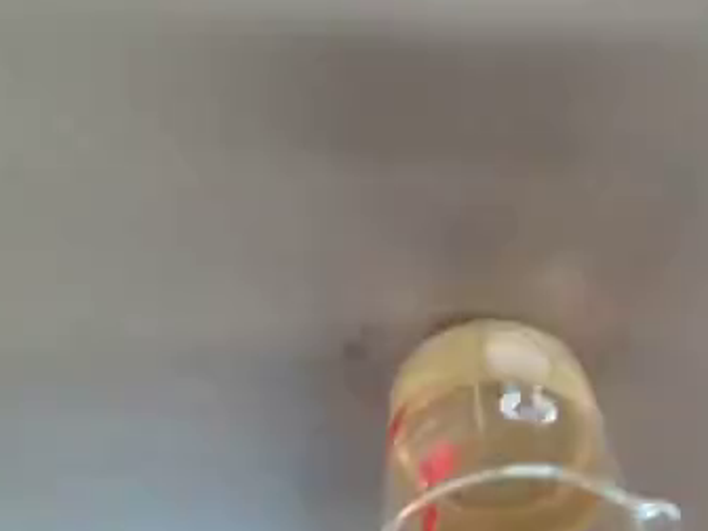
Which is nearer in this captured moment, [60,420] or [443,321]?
[443,321]

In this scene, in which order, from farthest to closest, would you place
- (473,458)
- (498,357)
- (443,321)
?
(443,321), (498,357), (473,458)

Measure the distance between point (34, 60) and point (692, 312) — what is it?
0.706 feet

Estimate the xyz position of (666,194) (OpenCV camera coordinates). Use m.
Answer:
(0.098, -0.022, 0.248)

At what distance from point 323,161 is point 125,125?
0.193ft

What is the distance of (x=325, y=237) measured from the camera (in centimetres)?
26.4

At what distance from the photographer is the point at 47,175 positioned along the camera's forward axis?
0.874 feet

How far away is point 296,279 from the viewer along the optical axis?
27.0cm

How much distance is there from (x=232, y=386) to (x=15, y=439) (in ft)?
0.271

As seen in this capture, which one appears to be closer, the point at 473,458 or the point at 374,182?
the point at 473,458

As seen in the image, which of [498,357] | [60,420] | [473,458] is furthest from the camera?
[60,420]

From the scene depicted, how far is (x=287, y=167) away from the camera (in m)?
0.258

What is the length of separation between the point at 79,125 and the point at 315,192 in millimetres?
71

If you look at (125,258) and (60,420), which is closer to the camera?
(125,258)

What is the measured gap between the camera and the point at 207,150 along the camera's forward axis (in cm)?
25.8

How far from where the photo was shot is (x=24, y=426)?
0.987ft

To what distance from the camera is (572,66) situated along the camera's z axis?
23.8 cm

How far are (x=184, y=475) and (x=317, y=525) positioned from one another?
0.052 meters

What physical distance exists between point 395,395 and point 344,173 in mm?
73

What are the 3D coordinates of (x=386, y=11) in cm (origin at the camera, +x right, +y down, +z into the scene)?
(1.0, -7.1, 23.8)

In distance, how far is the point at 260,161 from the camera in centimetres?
25.8

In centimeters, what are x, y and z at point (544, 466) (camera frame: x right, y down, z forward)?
(4.5, 4.8, 18.6)

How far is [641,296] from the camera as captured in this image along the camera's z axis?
26.0 centimetres
